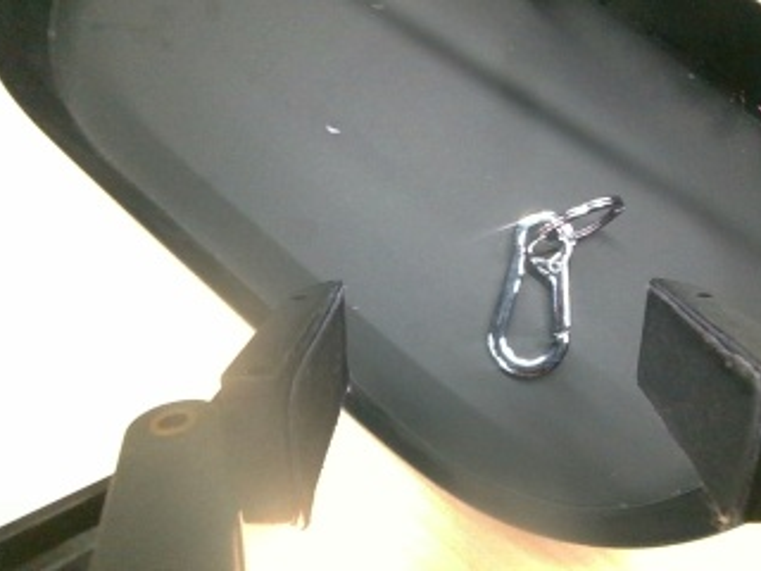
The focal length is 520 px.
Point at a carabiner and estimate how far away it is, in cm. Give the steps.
Location: (548, 262)
Opposite edges: (519, 376), (558, 217)
Size in the image = √((558 - 519)² + (376 - 217)²) = 164 px
Actual size ≈ 5.1 cm
Distance = focal length · actual size / size in the image = 520 · 5.1 / 164 = 16.2 cm
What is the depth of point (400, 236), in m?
0.164
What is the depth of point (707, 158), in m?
0.162
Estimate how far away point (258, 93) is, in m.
0.176
